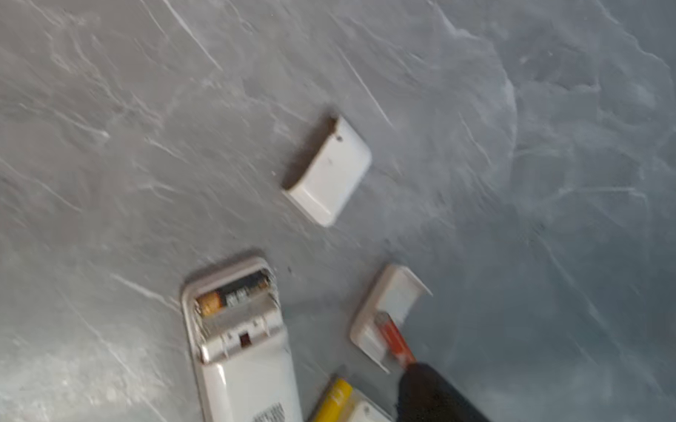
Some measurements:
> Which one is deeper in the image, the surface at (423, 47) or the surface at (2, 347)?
The surface at (423, 47)
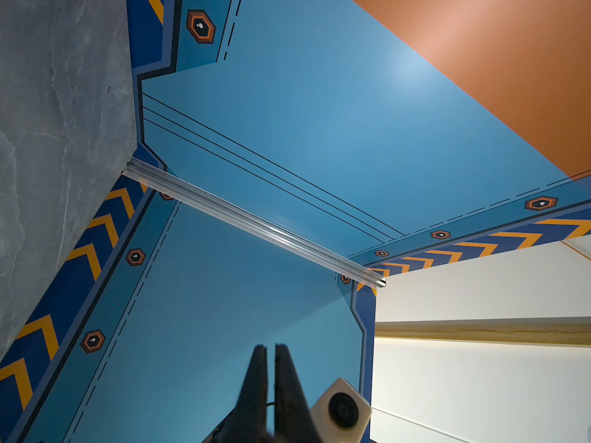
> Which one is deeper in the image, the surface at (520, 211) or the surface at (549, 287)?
The surface at (549, 287)
